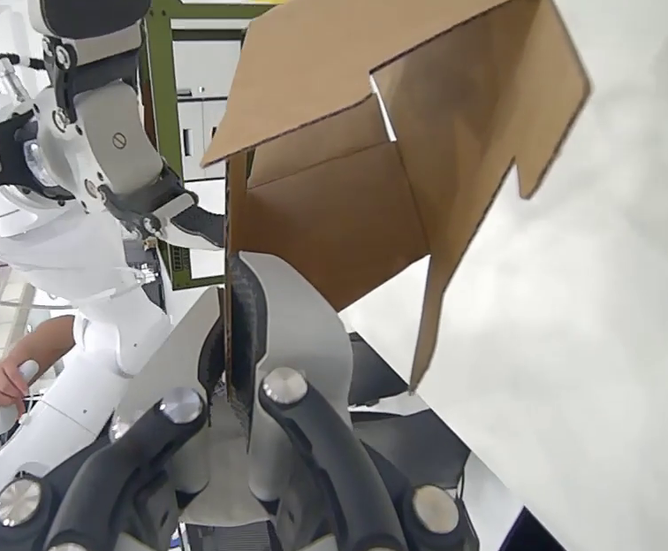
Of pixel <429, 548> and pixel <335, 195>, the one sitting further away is pixel <335, 195>.
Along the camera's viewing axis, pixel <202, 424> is 3.2 inches out.
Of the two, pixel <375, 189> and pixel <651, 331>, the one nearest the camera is pixel <375, 189>.
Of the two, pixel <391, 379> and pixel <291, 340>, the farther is pixel <391, 379>.
